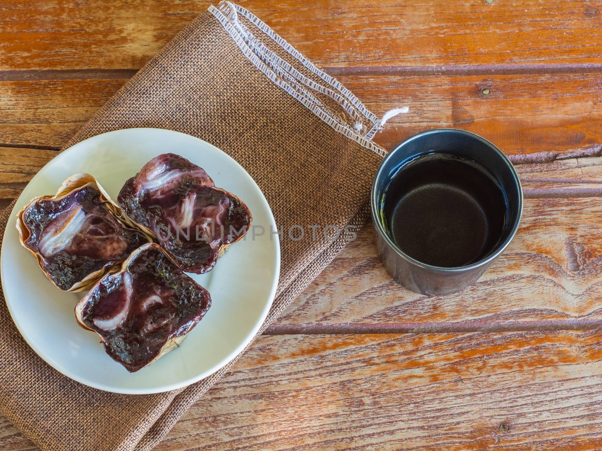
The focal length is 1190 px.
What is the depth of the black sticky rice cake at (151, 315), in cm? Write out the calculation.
Edges: (183, 270), (105, 351)
Actual size ≈ 6.6 cm
Size in the image = √((183 − 105)² + (351 − 270)²) = 112 px
Distance from the camera = focal length × actual size ÷ size in the image = 1190 × 6.6 ÷ 112 = 70.1 cm
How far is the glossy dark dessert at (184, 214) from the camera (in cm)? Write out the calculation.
Edges: (142, 167), (226, 249)
Actual size ≈ 7.0 cm
Size in the image = √((226 − 142)² + (249 − 167)²) = 117 px
Distance from the camera = focal length × actual size ÷ size in the image = 1190 × 7.0 ÷ 117 = 71.2 cm
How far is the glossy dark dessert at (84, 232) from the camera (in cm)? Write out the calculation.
Edges: (40, 268), (119, 207)
Actual size ≈ 6.0 cm
Size in the image = √((119 − 40)² + (268 − 207)²) = 100 px
Distance from the camera = focal length × actual size ÷ size in the image = 1190 × 6.0 ÷ 100 = 71.4 cm
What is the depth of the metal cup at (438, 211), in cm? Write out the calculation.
Edges: (444, 128), (444, 295)
Actual size ≈ 9.8 cm
Size in the image = 295 − 128 = 167 px
Distance from the camera = focal length × actual size ÷ size in the image = 1190 × 9.8 ÷ 167 = 69.8 cm
